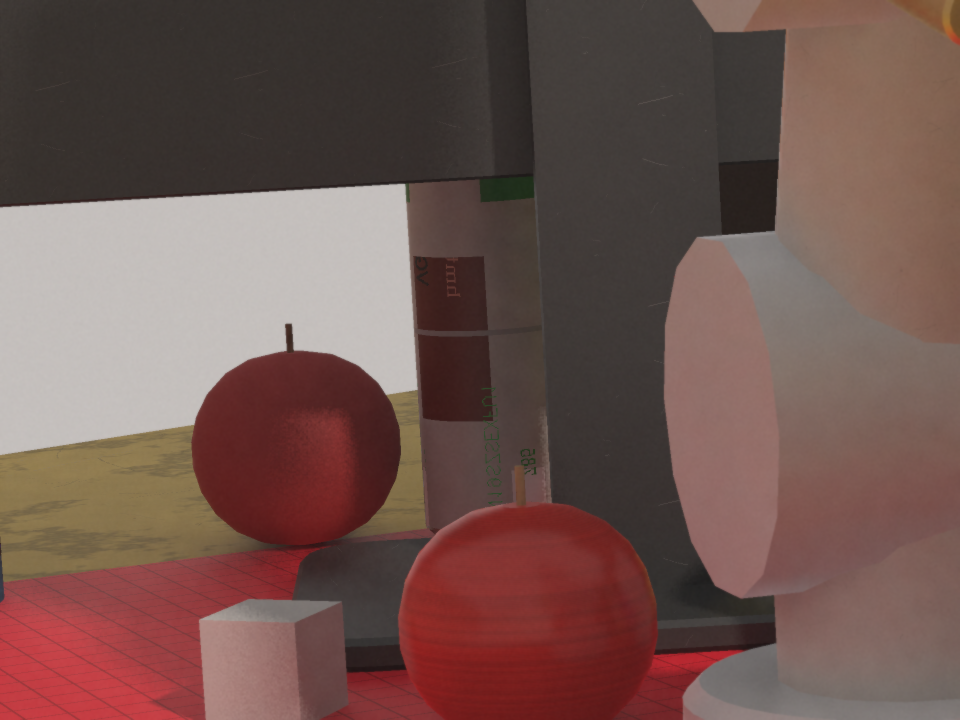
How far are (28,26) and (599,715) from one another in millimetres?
309

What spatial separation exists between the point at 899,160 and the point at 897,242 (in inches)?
0.73

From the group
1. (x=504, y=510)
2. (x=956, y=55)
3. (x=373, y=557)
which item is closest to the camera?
(x=956, y=55)

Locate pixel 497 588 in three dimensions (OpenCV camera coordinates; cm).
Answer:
(0.4, 5.7, 86.1)

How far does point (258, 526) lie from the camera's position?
3.921 feet

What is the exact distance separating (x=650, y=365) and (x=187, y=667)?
166 mm

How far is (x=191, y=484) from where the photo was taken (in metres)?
1.376

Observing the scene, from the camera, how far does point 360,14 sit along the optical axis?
1049 mm

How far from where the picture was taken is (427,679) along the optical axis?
87.4cm

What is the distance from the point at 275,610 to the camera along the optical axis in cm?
93.9

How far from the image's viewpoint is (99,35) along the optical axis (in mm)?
1048

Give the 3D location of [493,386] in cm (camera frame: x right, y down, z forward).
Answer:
(0.5, 0.9, 118.5)

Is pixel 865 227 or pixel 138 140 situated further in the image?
pixel 138 140

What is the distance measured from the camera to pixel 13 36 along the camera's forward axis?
104.8 centimetres

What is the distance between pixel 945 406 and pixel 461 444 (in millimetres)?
463

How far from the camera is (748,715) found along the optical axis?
29.86 inches

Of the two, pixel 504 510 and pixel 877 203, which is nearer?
pixel 877 203
